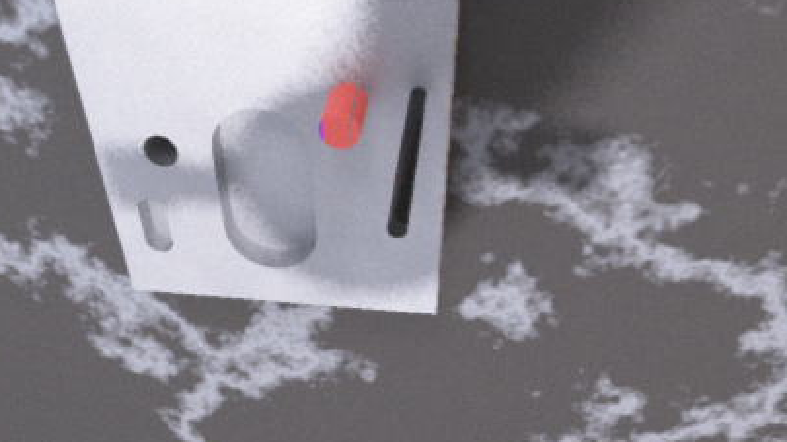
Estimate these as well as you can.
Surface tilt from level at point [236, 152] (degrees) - 0°
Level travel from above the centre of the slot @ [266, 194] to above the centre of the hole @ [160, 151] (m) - 0.031 metres
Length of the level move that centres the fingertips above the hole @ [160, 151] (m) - 0.057 metres
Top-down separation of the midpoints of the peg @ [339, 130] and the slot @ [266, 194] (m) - 0.039 metres
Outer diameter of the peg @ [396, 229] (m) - 0.004 metres
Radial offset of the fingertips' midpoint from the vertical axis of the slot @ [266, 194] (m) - 0.030 metres
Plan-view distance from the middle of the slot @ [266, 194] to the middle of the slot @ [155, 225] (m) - 0.037 metres
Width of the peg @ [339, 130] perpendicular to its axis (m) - 0.010 metres
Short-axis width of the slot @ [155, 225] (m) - 0.009 metres
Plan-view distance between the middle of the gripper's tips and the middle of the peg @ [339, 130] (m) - 0.022 metres
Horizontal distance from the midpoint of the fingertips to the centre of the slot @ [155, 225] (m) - 0.067 metres
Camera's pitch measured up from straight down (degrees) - 37°
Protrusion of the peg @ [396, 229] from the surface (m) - 0.054 metres
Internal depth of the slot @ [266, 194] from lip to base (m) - 0.008 metres
